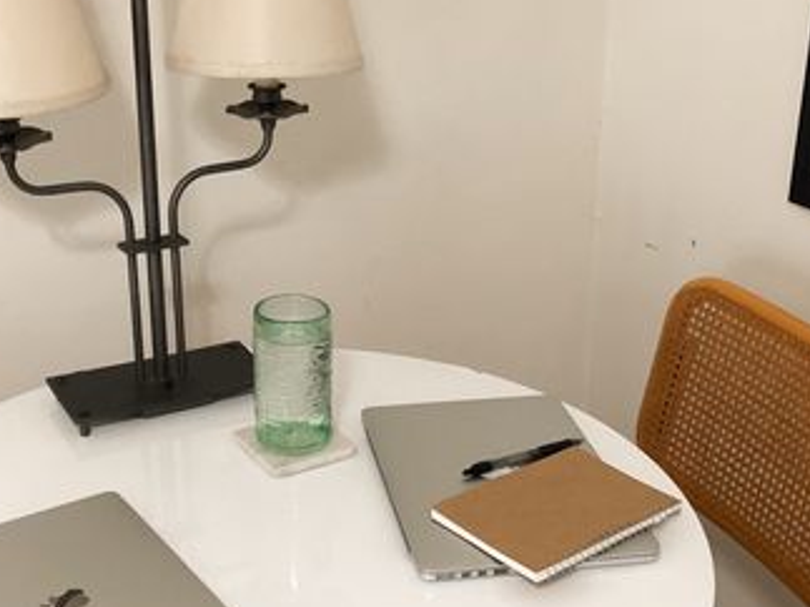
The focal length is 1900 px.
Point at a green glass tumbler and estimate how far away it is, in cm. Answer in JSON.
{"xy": [294, 374], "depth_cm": 175.2}
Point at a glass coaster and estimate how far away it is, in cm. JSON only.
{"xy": [294, 462], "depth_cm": 176.3}
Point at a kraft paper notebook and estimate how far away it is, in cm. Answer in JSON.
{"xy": [552, 512], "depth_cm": 163.7}
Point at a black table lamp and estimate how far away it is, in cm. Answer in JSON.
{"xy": [51, 61], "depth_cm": 165.7}
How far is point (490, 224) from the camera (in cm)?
237.4
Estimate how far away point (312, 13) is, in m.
1.739
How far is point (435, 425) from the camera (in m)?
1.808
